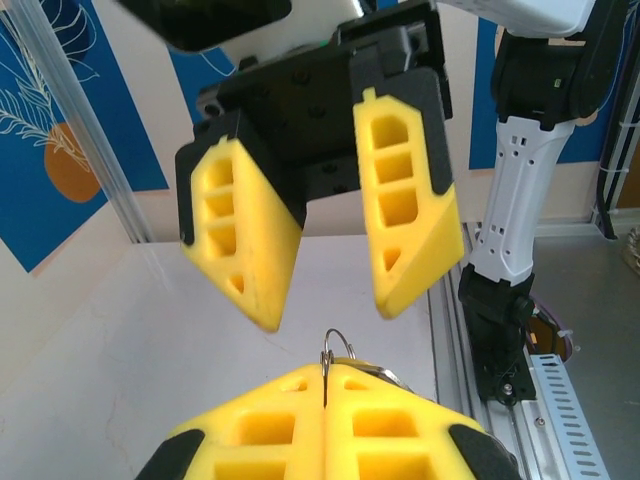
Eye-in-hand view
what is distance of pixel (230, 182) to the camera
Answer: 13.7 centimetres
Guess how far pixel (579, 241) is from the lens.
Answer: 73.6 centimetres
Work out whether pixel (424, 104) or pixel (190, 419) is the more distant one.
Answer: Pixel (190, 419)
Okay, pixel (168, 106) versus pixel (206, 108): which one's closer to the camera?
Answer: Pixel (206, 108)
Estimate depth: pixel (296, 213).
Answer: 17.1 centimetres
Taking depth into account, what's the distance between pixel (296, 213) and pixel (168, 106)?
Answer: 72.8 centimetres
